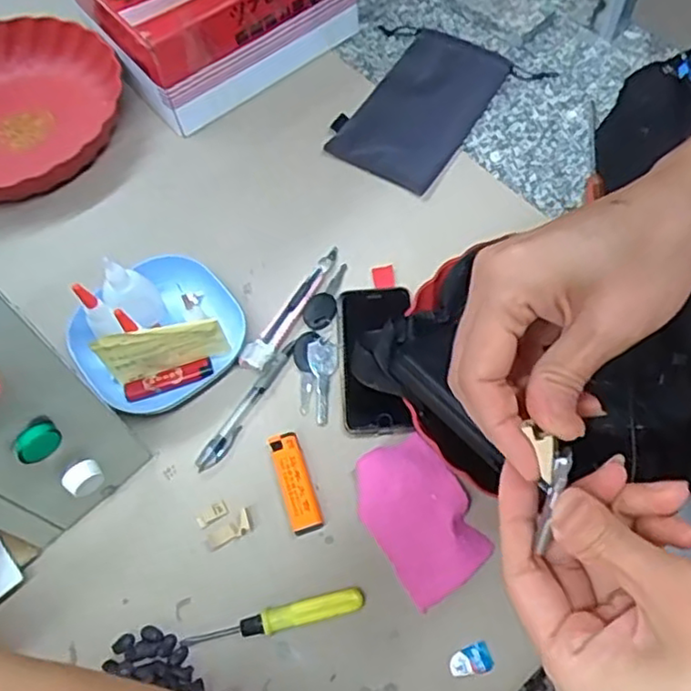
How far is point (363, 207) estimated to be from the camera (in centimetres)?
69.2

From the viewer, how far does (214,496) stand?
0.55 metres

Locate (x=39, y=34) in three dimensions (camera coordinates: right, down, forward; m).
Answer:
(-0.363, -0.369, 0.814)

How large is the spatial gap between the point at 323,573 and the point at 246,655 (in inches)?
3.12

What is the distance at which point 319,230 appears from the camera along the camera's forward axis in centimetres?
68.3

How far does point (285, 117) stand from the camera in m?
0.75

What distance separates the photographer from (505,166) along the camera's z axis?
2.282 feet

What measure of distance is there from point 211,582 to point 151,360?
19.1 cm

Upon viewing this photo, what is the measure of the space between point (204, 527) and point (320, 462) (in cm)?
10.5

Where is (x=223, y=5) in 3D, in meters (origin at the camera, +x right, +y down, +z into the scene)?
(-0.121, -0.337, 0.679)

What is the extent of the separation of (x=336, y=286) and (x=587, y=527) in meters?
0.43

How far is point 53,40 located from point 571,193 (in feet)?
2.06

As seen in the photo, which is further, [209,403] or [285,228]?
[285,228]

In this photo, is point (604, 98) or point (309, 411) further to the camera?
point (604, 98)

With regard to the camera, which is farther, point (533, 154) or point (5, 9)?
point (5, 9)

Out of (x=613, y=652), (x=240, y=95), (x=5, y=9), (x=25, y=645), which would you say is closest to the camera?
(x=613, y=652)

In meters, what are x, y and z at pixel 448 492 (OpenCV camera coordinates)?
(0.081, 0.116, 0.532)

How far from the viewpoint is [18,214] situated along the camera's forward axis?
720 millimetres

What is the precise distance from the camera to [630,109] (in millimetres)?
664

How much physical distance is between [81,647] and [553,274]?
455mm

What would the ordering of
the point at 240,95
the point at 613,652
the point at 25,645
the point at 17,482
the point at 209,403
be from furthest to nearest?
the point at 240,95
the point at 209,403
the point at 25,645
the point at 17,482
the point at 613,652

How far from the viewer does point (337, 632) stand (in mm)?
493

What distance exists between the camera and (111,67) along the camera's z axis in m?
0.78
